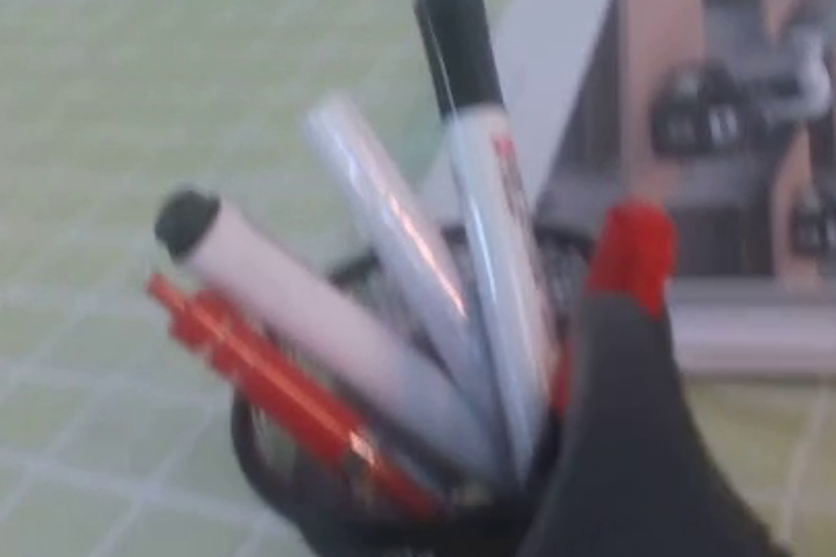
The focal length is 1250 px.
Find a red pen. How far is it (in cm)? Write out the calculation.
Pixel: (330, 431)
Edge pixels: (273, 419), (310, 376)
Apparent span = sqrt((310 - 273)**2 + (419 - 376)**2) = 57 px
Actual span ~ 1.1 cm
Depth = focal length * actual span / apparent span = 1250 * 1.1 / 57 = 24.1 cm
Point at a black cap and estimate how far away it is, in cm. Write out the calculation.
Pixel: (450, 7)
Edge pixels: (428, 52), (488, 38)
Apparent span = sqrt((488 - 428)**2 + (52 - 38)**2) = 62 px
Actual span ~ 1.4 cm
Depth = focal length * actual span / apparent span = 1250 * 1.4 / 62 = 28.2 cm
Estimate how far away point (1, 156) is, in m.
0.648
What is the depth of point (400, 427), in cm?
25.5
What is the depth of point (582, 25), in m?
0.539
